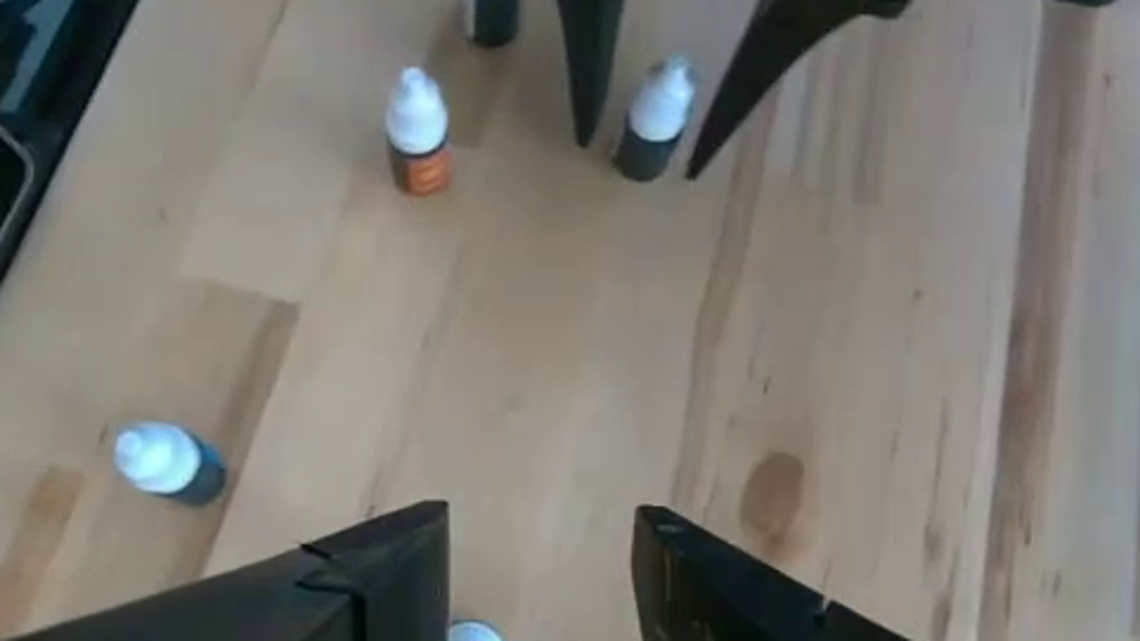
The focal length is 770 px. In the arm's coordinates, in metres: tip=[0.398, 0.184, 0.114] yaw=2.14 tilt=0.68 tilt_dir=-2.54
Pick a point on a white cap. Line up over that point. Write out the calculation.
White cap: at (419, 109)
Going straight down, the gripper lands at: (524, 600)
Gap right in the picture ≈ -0.029 m
Gap up in the picture ≈ 0.130 m
Picture right, in the arm's axes = (cos(yaw), sin(yaw)) = (cos(2.14), sin(2.14)) = (-0.539, 0.842)
Picture up, in the arm's axes = (-sin(yaw), cos(yaw)) = (-0.842, -0.539)
Move = gap right × picture right + gap up × picture up = -0.029 × (-0.539, 0.842) + 0.130 × (-0.842, -0.539) = (-0.094, -0.094) m
Target = tip + move = (0.398, 0.184) + (-0.094, -0.094) = (0.304, 0.090) m
Length of the move = √((-0.094)² + (-0.094)²) = 0.133 m
Already lined up (within 0.02 m)? 0.133 ≥ 0.02, so no
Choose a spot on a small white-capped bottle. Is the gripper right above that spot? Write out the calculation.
Small white-capped bottle: at (171, 464)
Going straight down, the gripper lands at: (524, 600)
Gap right in the picture ≈ -0.090 m
Gap up in the picture ≈ 0.029 m
Picture right, in the arm's axes = (cos(yaw), sin(yaw)) = (cos(2.14), sin(2.14)) = (-0.539, 0.842)
Picture up, in the arm's axes = (-sin(yaw), cos(yaw)) = (-0.842, -0.539)
Move = gap right × picture right + gap up × picture up = -0.090 × (-0.539, 0.842) + 0.029 × (-0.842, -0.539) = (0.024, -0.091) m
Target = tip + move = (0.398, 0.184) + (0.024, -0.091) = (0.422, 0.093) m
Length of the move = √(0.024² + (-0.091)²) = 0.094 m
Lined up (within 0.02 m)? 0.094 ≥ 0.02, so no
